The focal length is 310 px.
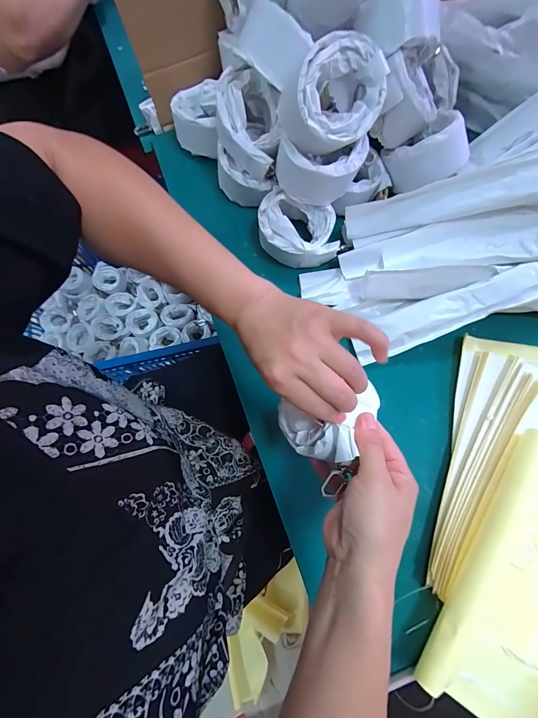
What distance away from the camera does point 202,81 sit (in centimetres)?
43.3

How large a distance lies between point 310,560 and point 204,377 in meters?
0.348

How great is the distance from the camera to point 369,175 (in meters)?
0.420

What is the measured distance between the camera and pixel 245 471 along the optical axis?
0.455 m

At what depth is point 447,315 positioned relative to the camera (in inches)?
14.38

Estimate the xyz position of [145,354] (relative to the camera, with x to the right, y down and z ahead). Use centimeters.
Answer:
(-28.7, -1.1, 72.5)

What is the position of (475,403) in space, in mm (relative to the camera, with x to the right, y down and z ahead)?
(251, 55, 380)

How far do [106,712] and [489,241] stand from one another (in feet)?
1.655

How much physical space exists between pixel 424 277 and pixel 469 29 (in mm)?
345

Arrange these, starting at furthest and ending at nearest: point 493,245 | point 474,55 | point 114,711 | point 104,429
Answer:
point 474,55 > point 493,245 > point 104,429 > point 114,711

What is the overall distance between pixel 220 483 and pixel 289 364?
26.2cm

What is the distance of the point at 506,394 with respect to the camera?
0.379m

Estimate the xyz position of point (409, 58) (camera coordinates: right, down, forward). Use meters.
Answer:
(0.159, -0.339, 0.353)

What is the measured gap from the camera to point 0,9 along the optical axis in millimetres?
410

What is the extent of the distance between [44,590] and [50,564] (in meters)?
0.012

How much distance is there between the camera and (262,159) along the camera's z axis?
1.195 ft

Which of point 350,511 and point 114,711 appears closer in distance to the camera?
point 114,711

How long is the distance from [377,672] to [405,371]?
0.288 meters

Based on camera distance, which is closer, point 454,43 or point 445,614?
point 445,614

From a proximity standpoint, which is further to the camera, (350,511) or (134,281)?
(134,281)

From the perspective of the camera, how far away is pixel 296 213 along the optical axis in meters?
0.420

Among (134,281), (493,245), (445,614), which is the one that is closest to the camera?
(445,614)

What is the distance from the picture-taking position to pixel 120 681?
162 millimetres
